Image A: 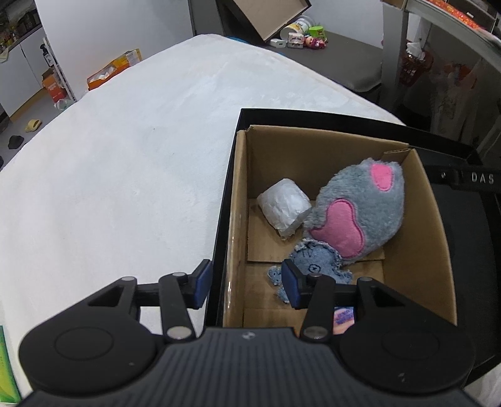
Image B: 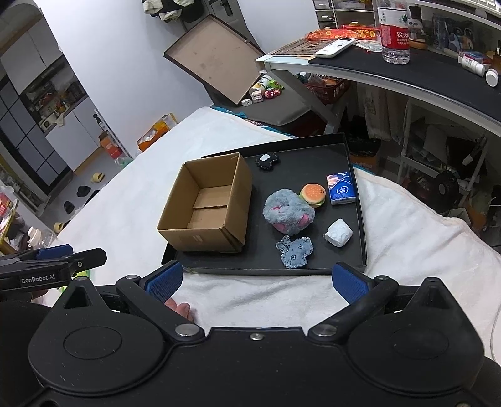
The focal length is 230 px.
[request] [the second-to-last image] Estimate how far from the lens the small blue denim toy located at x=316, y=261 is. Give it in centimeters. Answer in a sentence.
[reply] That's 17.8 centimeters.
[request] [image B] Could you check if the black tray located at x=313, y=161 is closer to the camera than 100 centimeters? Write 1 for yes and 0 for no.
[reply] 1
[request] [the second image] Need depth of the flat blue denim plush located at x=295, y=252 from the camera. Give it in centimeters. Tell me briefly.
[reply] Close to 41.2 centimeters.
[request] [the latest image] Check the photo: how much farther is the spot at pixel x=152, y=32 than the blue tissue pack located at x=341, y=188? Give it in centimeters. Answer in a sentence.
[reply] My estimate is 82.7 centimeters.
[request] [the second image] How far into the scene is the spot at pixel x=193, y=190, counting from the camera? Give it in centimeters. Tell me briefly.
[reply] About 57.9 centimeters from the camera.
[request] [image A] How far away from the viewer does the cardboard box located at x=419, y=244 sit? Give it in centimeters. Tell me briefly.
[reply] Roughly 14.9 centimeters from the viewpoint.
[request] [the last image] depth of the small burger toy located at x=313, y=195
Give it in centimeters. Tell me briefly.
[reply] Maybe 45.7 centimeters.
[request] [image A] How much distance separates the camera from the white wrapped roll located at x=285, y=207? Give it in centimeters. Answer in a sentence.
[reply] I'd say 19.7 centimeters.
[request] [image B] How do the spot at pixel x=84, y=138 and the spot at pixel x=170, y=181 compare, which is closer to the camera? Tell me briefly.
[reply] Should be the spot at pixel x=170, y=181.
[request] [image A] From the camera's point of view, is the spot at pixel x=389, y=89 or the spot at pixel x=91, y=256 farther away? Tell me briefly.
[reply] The spot at pixel x=389, y=89.
